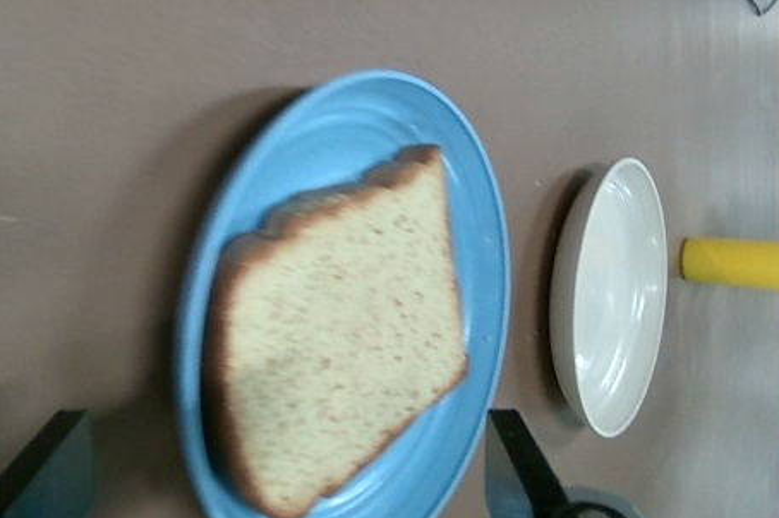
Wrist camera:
Operator question: how far should I jog the arm left/right and up/down to center on the blue plate at 352,122?
Right 18 millimeters; up 73 millimeters.
How far away is the slice at 337,335 from the hand's fingertips?
86 millimeters.
Given the gripper's current pointing direction, how far ahead of the fingertips is the blue plate at 352,122?
123 millimeters.
